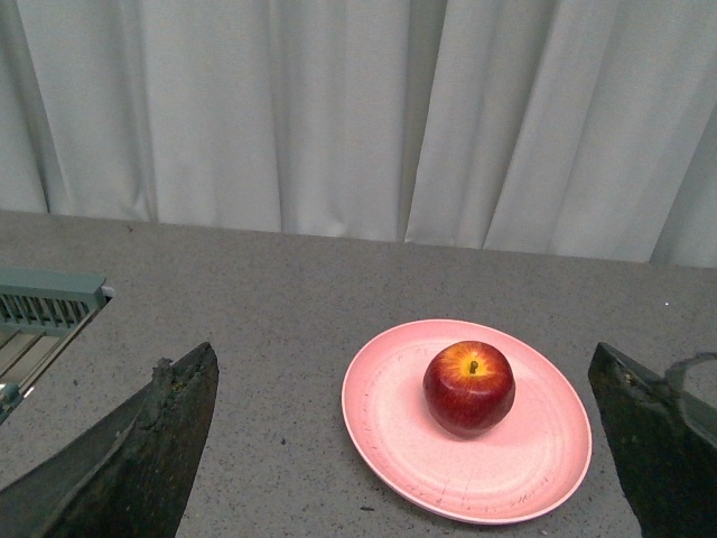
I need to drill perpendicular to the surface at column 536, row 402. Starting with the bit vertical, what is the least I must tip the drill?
17°

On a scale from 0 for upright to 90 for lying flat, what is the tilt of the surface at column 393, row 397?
85°

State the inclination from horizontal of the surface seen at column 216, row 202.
89°

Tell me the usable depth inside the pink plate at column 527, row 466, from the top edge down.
0.024 m

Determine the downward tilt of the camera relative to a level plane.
32°

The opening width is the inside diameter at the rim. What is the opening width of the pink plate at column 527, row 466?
0.212 m

